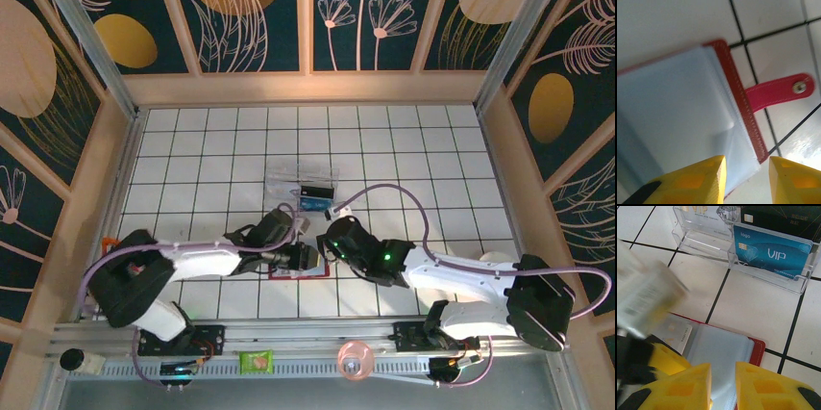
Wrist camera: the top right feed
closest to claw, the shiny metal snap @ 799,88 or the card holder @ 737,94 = the card holder
